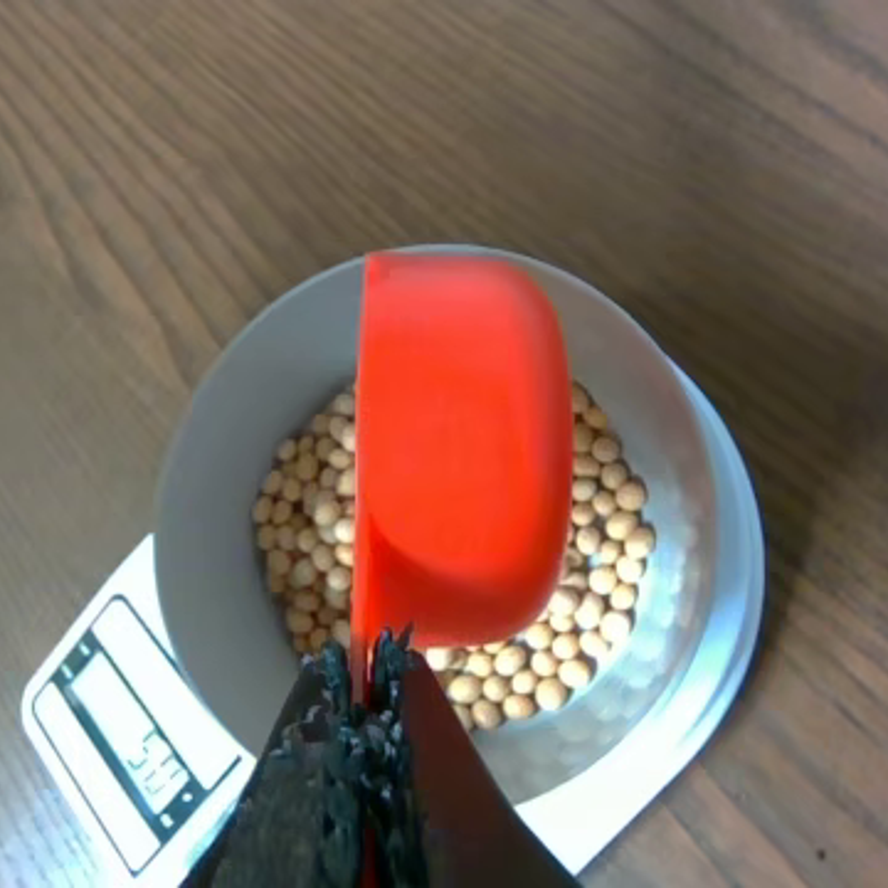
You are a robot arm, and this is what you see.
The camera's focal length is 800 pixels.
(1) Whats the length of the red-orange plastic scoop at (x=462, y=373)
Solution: close to 5.7cm
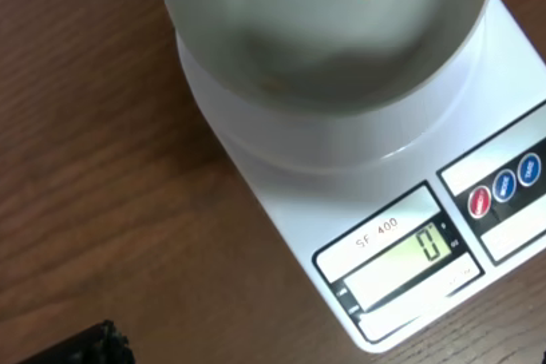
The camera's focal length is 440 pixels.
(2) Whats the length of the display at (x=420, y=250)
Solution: close to 5.1cm
